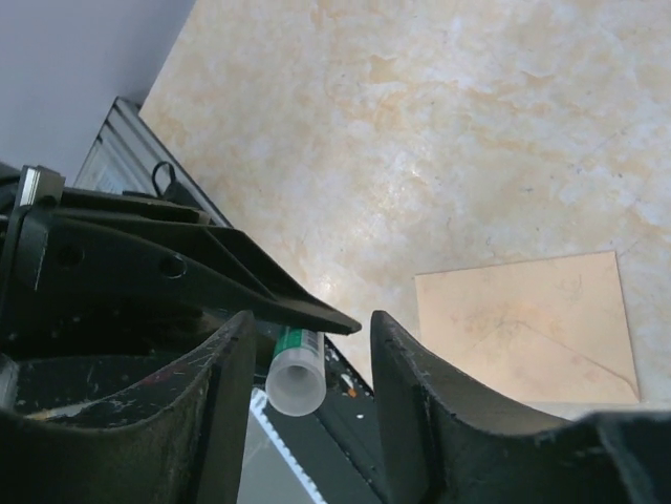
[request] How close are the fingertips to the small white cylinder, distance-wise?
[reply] 0.8 inches
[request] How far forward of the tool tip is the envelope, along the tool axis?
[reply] 4.5 inches
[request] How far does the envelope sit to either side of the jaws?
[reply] right by 6.5 inches
